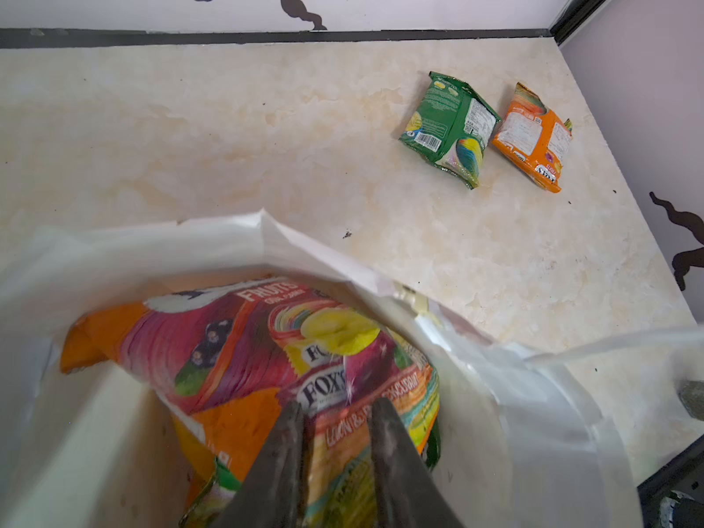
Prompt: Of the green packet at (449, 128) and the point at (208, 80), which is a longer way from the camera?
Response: The green packet at (449, 128).

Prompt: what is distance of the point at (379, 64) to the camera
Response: 47.4 centimeters.

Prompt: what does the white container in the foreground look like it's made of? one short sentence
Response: It looks like thin white plastic.

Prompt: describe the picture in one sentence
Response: A dark two-fingered gripper is over an open white bag holding colourful Fox's candy packets, with a green packet and an orange packet lying on a beige surface behind it.

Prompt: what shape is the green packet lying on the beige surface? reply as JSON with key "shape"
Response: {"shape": "rectangular"}

